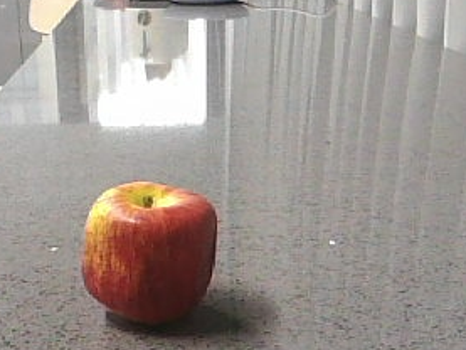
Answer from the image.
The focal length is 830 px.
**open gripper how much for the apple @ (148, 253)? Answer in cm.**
6.8 cm

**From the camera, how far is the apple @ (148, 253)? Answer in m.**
0.407 m

